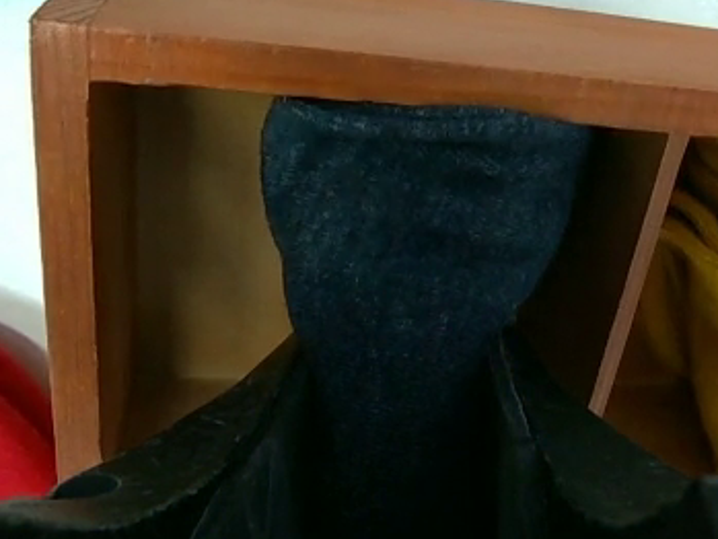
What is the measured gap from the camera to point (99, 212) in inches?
4.59

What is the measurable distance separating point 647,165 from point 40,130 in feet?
0.28

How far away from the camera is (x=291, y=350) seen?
124 millimetres

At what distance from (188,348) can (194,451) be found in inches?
3.57

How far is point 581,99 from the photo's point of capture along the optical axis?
0.11m

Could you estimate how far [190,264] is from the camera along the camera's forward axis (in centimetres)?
16.7

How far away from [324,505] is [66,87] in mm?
63

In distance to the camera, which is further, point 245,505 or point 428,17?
point 428,17

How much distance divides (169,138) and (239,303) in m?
0.04

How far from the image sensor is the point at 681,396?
0.19 meters

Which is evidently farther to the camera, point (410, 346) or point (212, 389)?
point (212, 389)

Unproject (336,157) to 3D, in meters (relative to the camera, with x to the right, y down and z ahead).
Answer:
(-0.003, -0.015, 0.109)

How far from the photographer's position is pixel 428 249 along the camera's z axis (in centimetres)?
11.2

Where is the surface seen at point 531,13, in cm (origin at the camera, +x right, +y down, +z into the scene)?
(3.0, -4.5, 13.9)

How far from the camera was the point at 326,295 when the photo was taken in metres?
0.12

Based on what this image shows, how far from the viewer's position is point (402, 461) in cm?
12.2

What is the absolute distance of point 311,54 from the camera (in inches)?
3.97

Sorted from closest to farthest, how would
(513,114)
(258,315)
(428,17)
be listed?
(513,114) → (428,17) → (258,315)

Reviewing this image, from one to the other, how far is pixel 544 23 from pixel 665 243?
0.145 ft

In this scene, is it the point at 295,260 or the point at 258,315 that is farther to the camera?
the point at 258,315

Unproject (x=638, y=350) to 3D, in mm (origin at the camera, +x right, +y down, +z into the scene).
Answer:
(65, 19, 184)

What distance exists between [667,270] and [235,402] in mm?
94

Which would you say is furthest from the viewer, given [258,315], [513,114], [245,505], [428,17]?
[258,315]
